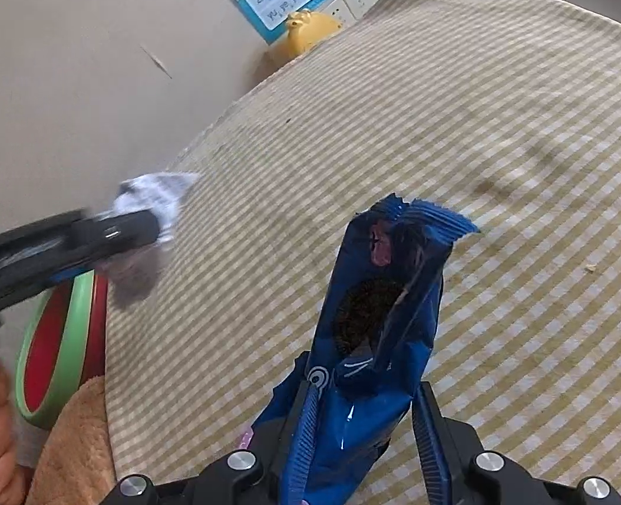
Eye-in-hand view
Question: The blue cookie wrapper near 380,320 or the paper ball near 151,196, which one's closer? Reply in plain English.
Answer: In the depth comparison of the paper ball near 151,196 and the blue cookie wrapper near 380,320, the closer one is the blue cookie wrapper.

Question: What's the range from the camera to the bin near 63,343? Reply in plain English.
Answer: The photo places the bin near 63,343 at a depth of 29 centimetres.

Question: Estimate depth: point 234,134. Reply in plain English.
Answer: The estimated depth of point 234,134 from the camera is 35 centimetres.

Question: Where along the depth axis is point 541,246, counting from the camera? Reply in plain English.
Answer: From where the picture was taken, point 541,246 is about 14 centimetres away.

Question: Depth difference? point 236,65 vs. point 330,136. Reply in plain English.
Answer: Relative to point 330,136, point 236,65 is further back by 38 centimetres.

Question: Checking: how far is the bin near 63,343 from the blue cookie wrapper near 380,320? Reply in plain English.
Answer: The straight-line distance between the bin near 63,343 and the blue cookie wrapper near 380,320 is 33 centimetres.

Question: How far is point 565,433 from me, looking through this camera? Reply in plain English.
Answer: From where the picture was taken, point 565,433 is about 10 centimetres away.

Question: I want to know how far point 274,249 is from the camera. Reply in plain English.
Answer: Point 274,249 is at a depth of 23 centimetres.

